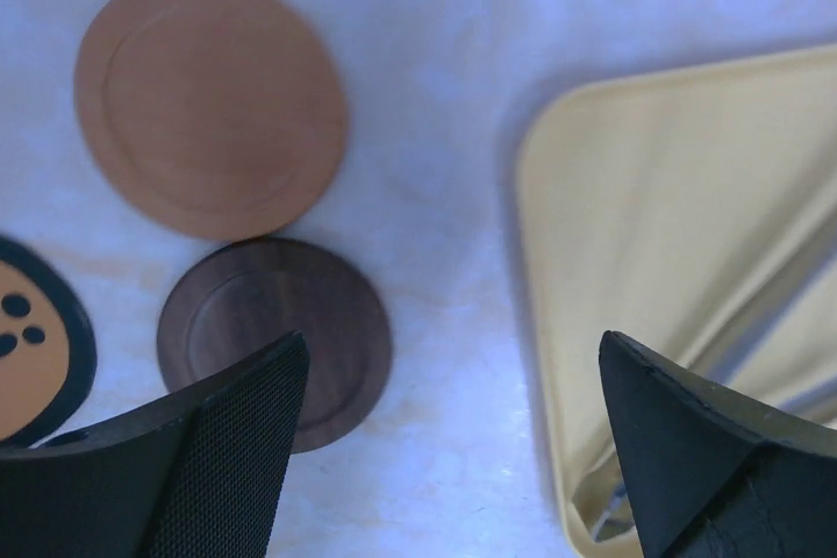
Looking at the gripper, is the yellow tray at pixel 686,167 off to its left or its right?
Right for the yellow tray at pixel 686,167.
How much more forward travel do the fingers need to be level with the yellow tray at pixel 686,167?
That'd be 8.8 centimetres.
